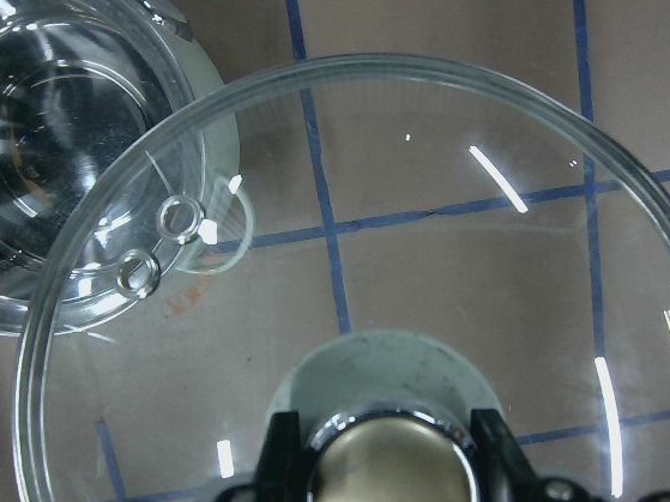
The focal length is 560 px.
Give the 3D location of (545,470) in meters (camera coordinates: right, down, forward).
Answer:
(0.209, 0.218, 0.554)

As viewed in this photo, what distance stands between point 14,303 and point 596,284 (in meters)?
0.480

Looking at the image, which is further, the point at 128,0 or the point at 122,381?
the point at 122,381

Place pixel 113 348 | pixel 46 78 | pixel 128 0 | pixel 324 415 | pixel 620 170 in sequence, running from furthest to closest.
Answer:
pixel 113 348 → pixel 46 78 → pixel 128 0 → pixel 620 170 → pixel 324 415

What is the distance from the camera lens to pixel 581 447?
0.549 metres

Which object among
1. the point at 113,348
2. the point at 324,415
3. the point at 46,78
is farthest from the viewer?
the point at 113,348

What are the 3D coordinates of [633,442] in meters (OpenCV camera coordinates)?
(0.294, 0.189, 0.548)

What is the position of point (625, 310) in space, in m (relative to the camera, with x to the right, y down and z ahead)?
(0.272, 0.056, 0.519)

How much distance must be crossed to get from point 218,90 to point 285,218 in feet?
1.007

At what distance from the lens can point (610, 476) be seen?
55.6cm

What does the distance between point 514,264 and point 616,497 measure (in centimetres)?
27.1

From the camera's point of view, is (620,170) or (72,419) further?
(72,419)

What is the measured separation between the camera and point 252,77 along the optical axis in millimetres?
189

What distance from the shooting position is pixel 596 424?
0.544 meters

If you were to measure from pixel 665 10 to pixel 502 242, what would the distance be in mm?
237

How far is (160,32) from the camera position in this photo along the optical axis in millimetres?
338

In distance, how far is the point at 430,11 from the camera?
1.501ft

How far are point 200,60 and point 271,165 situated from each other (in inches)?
4.60

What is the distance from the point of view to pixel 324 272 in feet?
1.661

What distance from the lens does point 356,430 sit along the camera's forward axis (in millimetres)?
130

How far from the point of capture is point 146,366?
0.524m

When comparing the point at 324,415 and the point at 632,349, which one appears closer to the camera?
the point at 324,415

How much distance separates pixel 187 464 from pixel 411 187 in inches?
13.46
